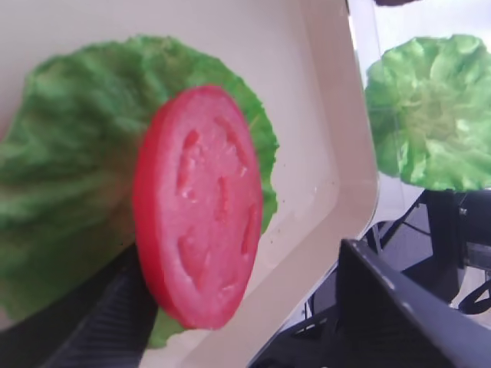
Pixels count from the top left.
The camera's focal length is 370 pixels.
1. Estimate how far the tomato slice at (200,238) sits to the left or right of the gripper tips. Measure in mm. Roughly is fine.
left: 13
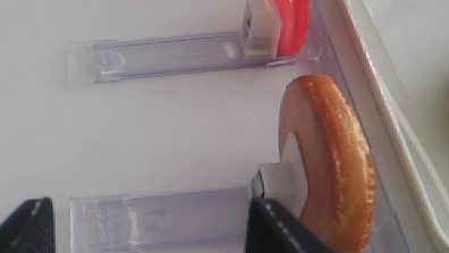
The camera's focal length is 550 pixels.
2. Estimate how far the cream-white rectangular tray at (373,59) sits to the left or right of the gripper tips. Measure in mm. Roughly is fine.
right: 161
